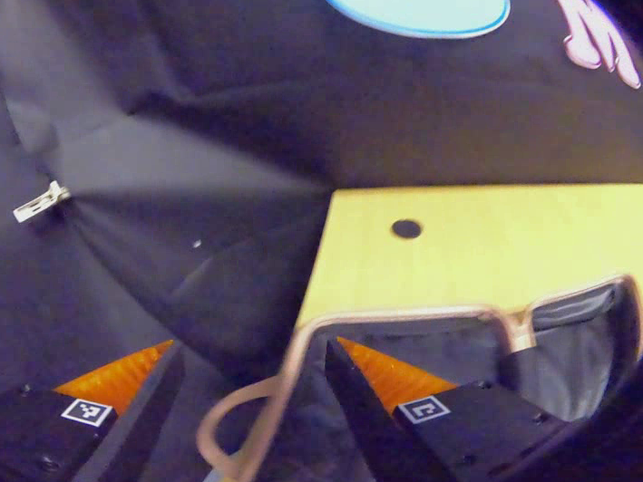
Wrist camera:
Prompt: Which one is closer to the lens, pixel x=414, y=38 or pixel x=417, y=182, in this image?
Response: pixel x=414, y=38

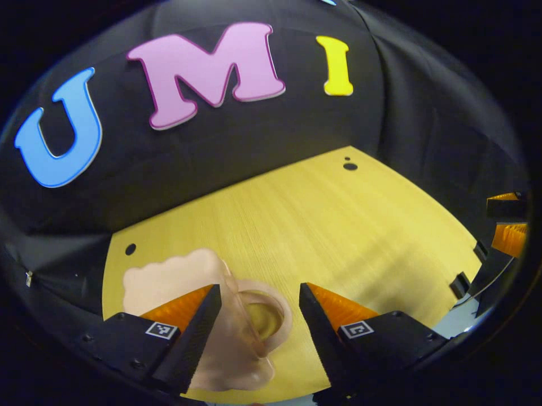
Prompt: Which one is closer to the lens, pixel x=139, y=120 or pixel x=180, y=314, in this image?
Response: pixel x=180, y=314

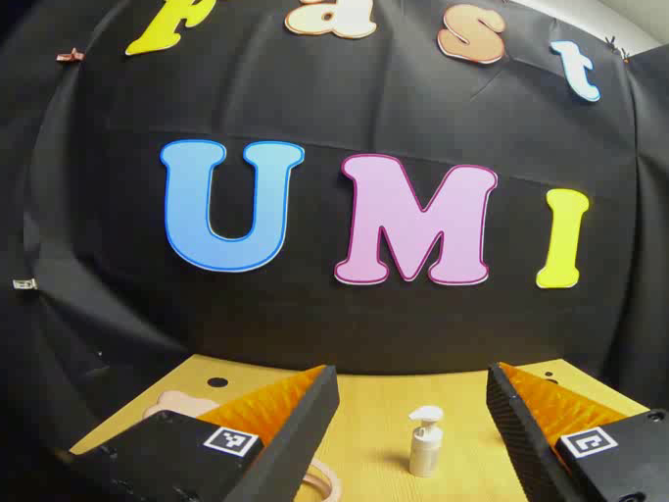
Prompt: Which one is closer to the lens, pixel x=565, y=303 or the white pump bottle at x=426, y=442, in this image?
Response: the white pump bottle at x=426, y=442

